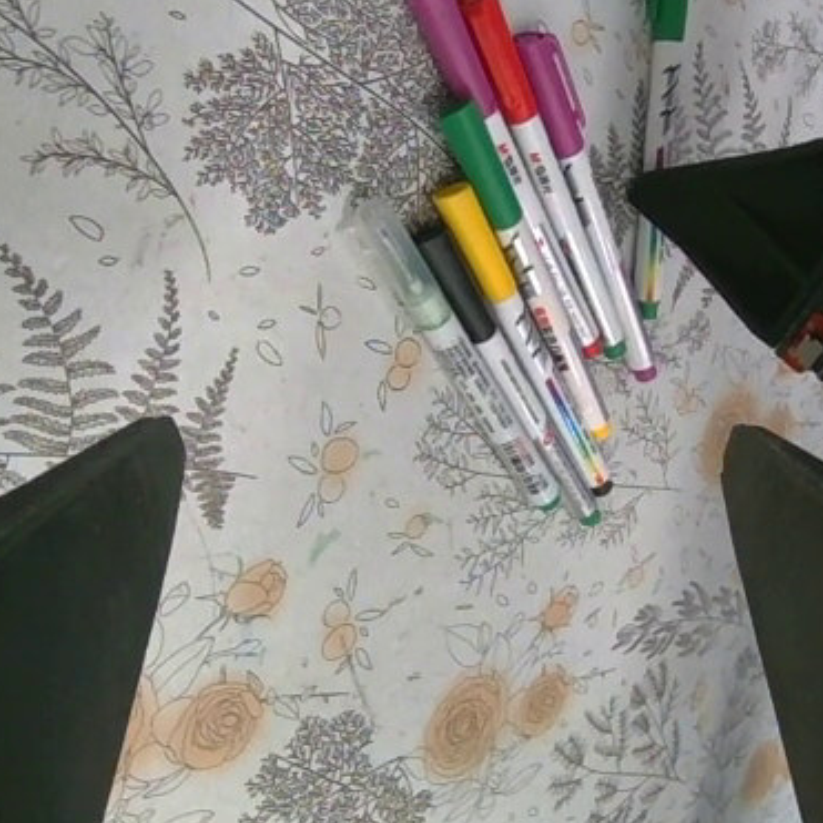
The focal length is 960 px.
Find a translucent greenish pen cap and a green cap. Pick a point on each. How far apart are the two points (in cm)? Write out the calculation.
Translucent greenish pen cap: at (371, 225), depth ≈ 26.6 cm
Green cap: at (462, 125), depth ≈ 26.9 cm
Gap in the image plane ≈ 3.8 cm
Depth gap = 26.9 - 26.6 = 0.3 cm
Total distance = √(gap in the image plane² + depth gap²) = √(3.8² + 0.3²) = 3.8 cm
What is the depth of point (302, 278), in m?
0.259
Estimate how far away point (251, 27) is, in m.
0.235
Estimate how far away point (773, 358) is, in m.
0.440
